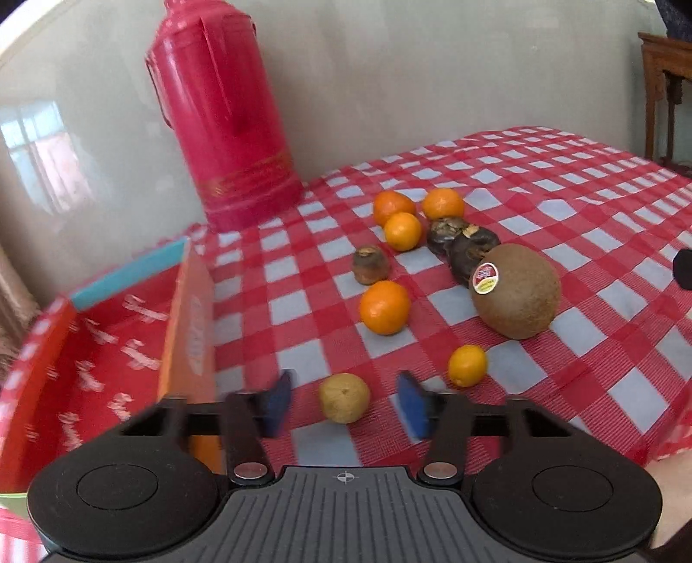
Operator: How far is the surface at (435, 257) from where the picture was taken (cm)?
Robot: 25.6 cm
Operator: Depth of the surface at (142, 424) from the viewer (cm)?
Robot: 7.6 cm
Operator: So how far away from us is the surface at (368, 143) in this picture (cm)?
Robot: 52.3 cm
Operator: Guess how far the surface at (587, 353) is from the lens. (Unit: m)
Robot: 0.147 m
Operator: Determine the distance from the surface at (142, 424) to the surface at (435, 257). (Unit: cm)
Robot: 23.5 cm
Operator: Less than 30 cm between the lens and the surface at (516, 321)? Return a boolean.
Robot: true
